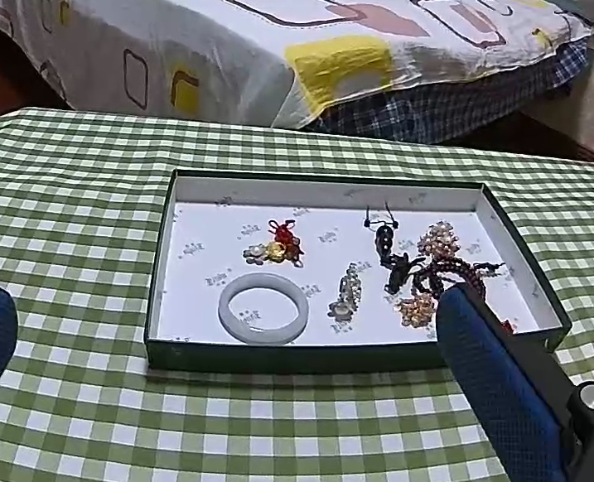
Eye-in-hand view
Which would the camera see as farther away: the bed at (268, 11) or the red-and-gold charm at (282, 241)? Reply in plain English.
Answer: It's the bed.
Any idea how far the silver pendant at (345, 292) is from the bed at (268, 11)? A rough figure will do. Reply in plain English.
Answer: The distance is about 59 cm.
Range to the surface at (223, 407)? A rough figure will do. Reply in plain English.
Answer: 33 cm or so.
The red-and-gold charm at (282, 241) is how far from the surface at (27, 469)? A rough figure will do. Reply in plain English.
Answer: approx 29 cm
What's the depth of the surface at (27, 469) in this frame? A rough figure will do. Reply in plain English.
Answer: About 26 cm.
